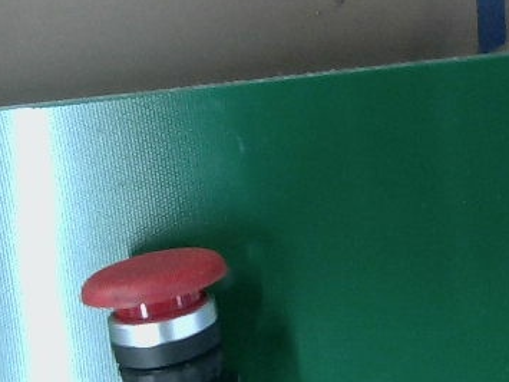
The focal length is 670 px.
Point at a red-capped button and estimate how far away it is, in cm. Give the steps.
Pixel: (154, 286)
Opposite edges: (81, 297), (225, 275)
Size in the image = sqrt((225 - 81)**2 + (297 - 275)**2) = 146 px
True size ~ 3.9 cm
Depth = focal length * true size / size in the image = 670 * 3.9 / 146 = 17.9 cm
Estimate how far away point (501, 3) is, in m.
0.25
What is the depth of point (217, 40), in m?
0.26
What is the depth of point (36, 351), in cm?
20.3
